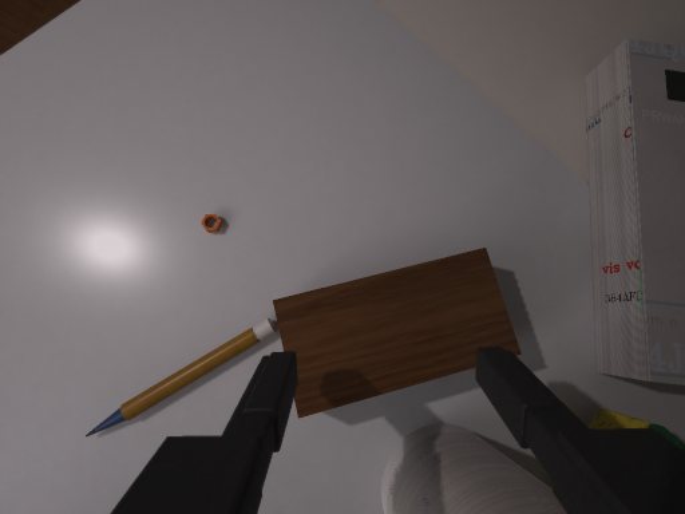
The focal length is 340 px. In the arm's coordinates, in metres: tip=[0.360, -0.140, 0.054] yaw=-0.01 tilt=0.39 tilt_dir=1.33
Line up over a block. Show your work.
Block: at (392, 329)
Going straight down, the gripper lands at: (373, 358)
Error right in the image ≈ 0.010 m
Error up in the image ≈ 0.013 m
Image right, in the arm's axes = (cos(yaw), sin(yaw)) = (cos(-0.01), sin(-0.01)) = (1.000, -0.010)
Image up, in the arm's axes = (-sin(yaw), cos(yaw)) = (0.010, 1.000)
Move = error right × image right + error up × image up = 0.010 × (1.000, -0.010) + 0.013 × (0.010, 1.000) = (0.010, 0.013) m
New position = tip + move = (0.360, -0.140) + (0.010, 0.013) = (0.370, -0.127) m
Length of the move = √(0.010² + 0.013²) = 0.016 m
Lined up to begin with (within 0.02 m)? 0.016 < 0.02, so yes
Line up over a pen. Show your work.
Pen: at (187, 375)
Going straight down, the gripper lands at: (373, 358)
Error right in the image ≈ -0.093 m
Error up in the image ≈ -0.007 m
Image right, in the arm's axes = (cos(yaw), sin(yaw)) = (cos(-0.01), sin(-0.01)) = (1.000, -0.010)
Image up, in the arm's axes = (-sin(yaw), cos(yaw)) = (0.010, 1.000)
Move = error right × image right + error up × image up = -0.093 × (1.000, -0.010) + (-0.007) × (0.010, 1.000) = (-0.093, -0.006) m
New position = tip + move = (0.360, -0.140) + (-0.093, -0.006) = (0.267, -0.146) m
Length of the move = √((-0.093)² + (-0.006)²) = 0.093 m
Lined up to begin with (within 0.02 m)? 0.093 ≥ 0.02, so no
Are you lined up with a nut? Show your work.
Nut: at (212, 217)
Going straight down, the gripper lands at: (373, 358)
Error right in the image ≈ -0.087 m
Error up in the image ≈ 0.079 m
Image right, in the arm's axes = (cos(yaw), sin(yaw)) = (cos(-0.01), sin(-0.01)) = (1.000, -0.010)
Image up, in the arm's axes = (-sin(yaw), cos(yaw)) = (0.010, 1.000)
Move = error right × image right + error up × image up = -0.087 × (1.000, -0.010) + 0.079 × (0.010, 1.000) = (-0.086, 0.080) m
New position = tip + move = (0.360, -0.140) + (-0.086, 0.080) = (0.274, -0.060) m
Length of the move = √((-0.086)² + 0.080²) = 0.117 m
Lined up (within 0.02 m)? 0.117 ≥ 0.02, so no
